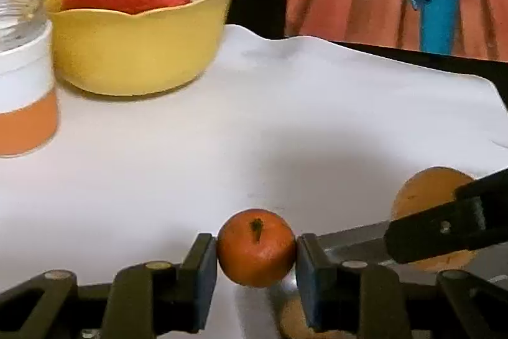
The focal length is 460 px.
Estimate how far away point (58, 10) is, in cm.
42.5
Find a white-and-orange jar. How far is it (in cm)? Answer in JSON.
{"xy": [0, 40], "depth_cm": 28.1}
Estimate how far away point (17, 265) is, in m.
0.239
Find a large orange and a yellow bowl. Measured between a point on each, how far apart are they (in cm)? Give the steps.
Large orange: pixel (256, 242), depth ≈ 15.4 cm
Yellow bowl: pixel (159, 49), depth ≈ 35.8 cm
Difference across the image ≈ 13.0 cm
Depth difference = 35.8 − 15.4 = 20.4 cm
Straight-line distance = √(difference across the image² + depth difference²) = √(13.0² + 20.4²) = 24.2 cm
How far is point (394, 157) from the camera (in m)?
0.353
